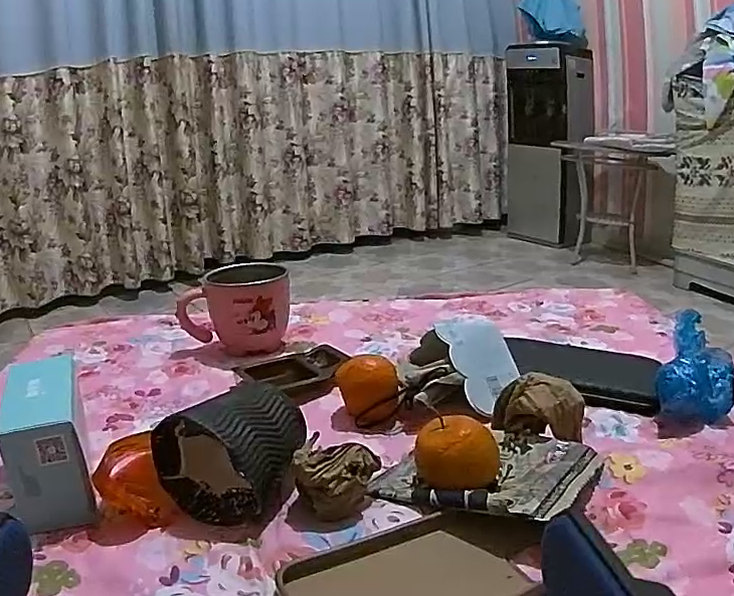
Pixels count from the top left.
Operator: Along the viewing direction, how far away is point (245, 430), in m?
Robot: 0.321 m
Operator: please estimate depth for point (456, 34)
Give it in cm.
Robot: 302.3 cm
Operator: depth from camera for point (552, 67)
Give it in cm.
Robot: 285.0 cm
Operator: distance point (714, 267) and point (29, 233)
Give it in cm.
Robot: 267.3 cm
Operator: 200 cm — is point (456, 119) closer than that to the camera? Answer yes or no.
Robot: No
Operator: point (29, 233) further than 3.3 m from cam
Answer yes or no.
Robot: No
